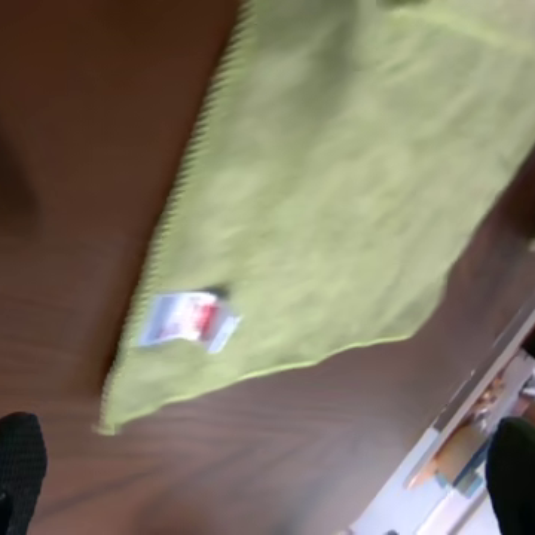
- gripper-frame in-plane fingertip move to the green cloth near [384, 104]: Right by 2 in / up by 2 in.
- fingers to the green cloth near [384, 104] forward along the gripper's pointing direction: 5 in.
